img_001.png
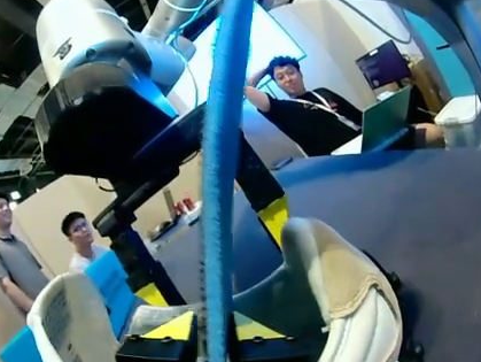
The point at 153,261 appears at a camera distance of 160 mm.
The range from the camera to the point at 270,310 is 118 mm.
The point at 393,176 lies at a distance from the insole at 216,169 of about 348 mm.
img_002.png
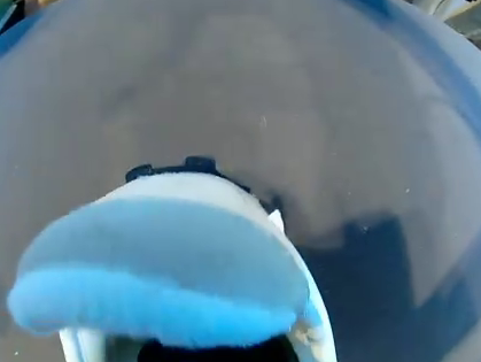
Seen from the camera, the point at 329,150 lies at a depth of 153 mm.
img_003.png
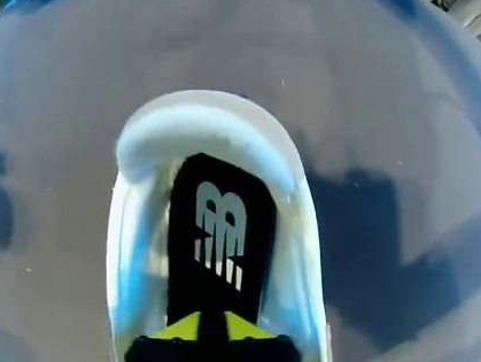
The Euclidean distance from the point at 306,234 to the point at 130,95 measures 166 mm.
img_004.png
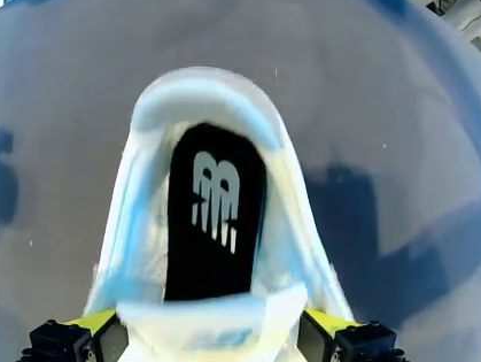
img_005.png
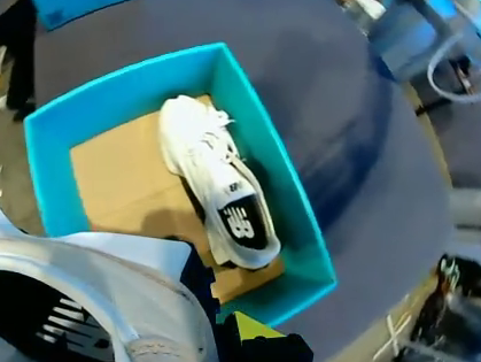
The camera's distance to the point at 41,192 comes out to 209 mm.
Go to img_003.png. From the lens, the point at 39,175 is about 163 mm away.
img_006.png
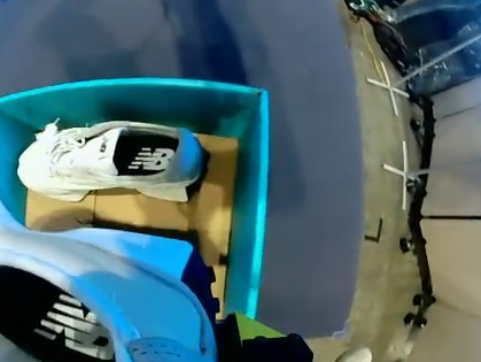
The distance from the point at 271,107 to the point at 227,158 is 123 mm.
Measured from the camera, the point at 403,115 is 1470 mm away.
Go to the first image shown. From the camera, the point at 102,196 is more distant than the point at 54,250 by 499 mm.
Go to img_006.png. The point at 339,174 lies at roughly 406 mm from the camera.
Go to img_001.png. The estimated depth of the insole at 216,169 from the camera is 66 mm.
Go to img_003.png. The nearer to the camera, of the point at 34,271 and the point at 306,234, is the point at 306,234.
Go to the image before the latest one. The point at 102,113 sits 326 mm from the camera.
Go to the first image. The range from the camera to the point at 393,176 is 318 mm.
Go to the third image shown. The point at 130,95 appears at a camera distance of 171 mm.
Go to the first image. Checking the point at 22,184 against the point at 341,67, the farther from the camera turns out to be the point at 22,184.
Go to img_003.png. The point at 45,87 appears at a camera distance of 169 mm.
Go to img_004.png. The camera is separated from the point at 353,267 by 191 mm.
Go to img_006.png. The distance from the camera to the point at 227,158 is 366 mm.
